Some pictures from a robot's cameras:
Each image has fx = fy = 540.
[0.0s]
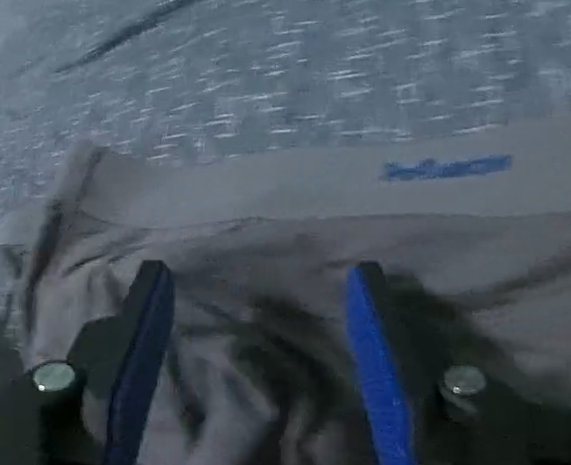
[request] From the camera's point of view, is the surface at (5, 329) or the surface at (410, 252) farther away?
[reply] the surface at (5, 329)
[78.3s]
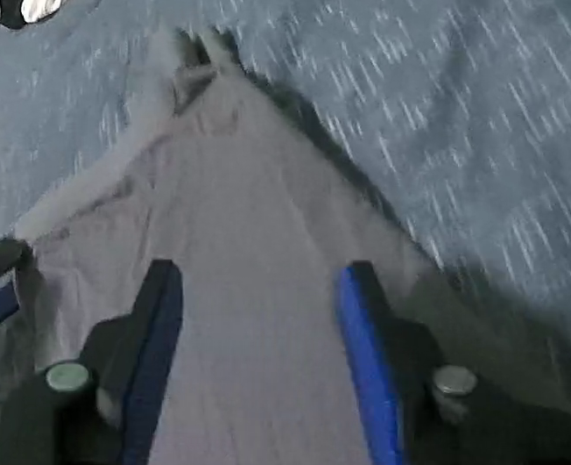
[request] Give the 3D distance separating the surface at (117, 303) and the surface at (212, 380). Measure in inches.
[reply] 2.8 in
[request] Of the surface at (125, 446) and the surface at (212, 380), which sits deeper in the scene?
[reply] the surface at (212, 380)
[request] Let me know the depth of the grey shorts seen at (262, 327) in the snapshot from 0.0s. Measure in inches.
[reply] 6.4 in
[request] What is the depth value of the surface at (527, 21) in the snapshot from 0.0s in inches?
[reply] 5.9 in
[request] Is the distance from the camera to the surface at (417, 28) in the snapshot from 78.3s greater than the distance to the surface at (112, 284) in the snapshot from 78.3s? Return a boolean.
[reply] false
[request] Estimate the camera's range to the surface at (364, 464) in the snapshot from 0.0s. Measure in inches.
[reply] 5.1 in
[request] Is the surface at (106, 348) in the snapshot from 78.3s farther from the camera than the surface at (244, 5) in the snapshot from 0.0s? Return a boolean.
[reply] false
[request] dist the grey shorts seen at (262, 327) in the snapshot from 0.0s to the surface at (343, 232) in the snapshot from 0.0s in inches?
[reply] 1.5 in
